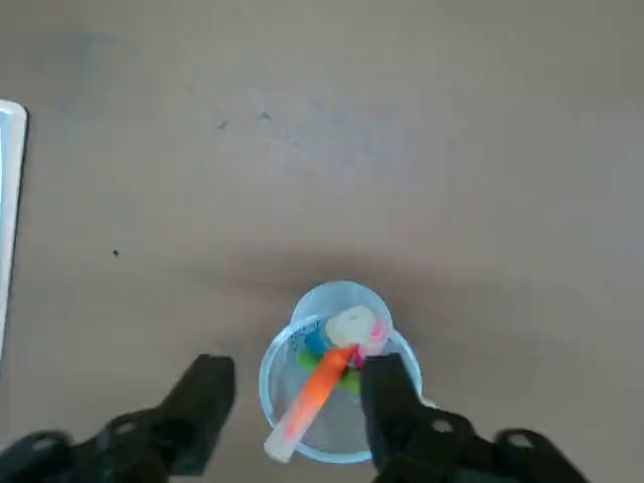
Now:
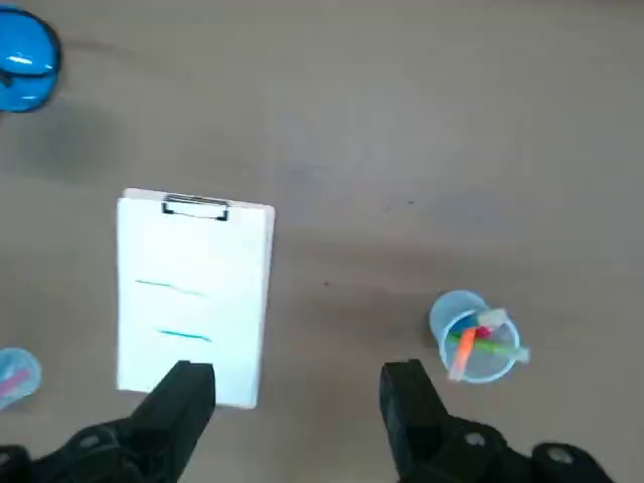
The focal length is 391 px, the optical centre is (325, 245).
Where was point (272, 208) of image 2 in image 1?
[20, 106]
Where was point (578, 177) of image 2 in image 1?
[559, 93]
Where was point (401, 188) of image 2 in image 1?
[250, 88]
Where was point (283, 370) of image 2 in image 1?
[34, 400]
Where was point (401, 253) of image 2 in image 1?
[244, 205]
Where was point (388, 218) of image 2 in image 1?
[224, 141]
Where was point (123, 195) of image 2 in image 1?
out of view
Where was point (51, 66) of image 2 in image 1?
out of view
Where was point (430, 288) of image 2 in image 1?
[291, 273]
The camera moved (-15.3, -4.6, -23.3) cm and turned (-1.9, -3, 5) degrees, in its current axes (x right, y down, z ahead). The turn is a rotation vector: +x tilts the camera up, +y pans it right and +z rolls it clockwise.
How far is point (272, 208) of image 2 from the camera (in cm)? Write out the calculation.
In image 1: (20, 106)
Lens distortion: small
With the camera's turn undone = (20, 106) rotated by (1.9, 3, -5) degrees = (38, 123)
Disparity in x = 38 - 272 = -234 px
Pixels from centre = 38 - 325 = -287 px
Depth = (focal length · move right - pixels from centre · move ahead) / disparity = (391 · (-15.3) - (-287) · (-23.3)) / (-234) = (-5982.3 - 6687.1) / (-234) = -12669.4 / (-234) = 54.1 cm
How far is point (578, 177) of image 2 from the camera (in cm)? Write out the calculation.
In image 1: (559, 93)
Lens distortion: small
With the camera's turn undone = (559, 93) rotated by (1.9, 3, -5) degrees = (576, 51)
Disparity in y = 51 - 177 = -126 px
Pixels from centre = 51 - 245 = -194 px
Depth = (focal length · move down - pixels from centre · move ahead) / disparity = (391 · (-4.6) - (-194) · (-23.3)) / (-126) = (-1798.6 - 4520.2) / (-126) = -6318.8 / (-126) = 50.1 cm
